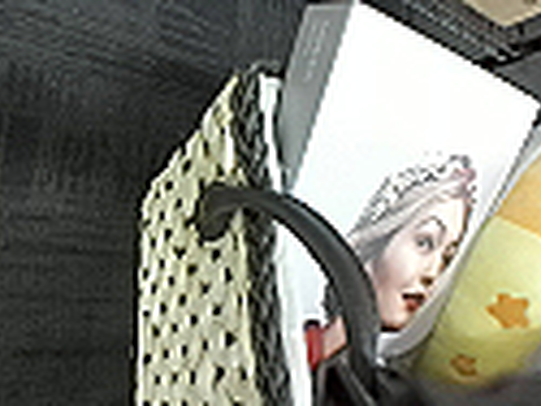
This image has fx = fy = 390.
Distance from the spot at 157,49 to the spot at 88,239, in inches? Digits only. 11.5
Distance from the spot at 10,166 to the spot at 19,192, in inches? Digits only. 1.2
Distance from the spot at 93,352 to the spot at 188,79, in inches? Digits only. 16.1
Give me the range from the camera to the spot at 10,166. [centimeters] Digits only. 46.1
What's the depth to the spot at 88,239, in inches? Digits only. 19.9
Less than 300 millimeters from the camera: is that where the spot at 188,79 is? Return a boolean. false
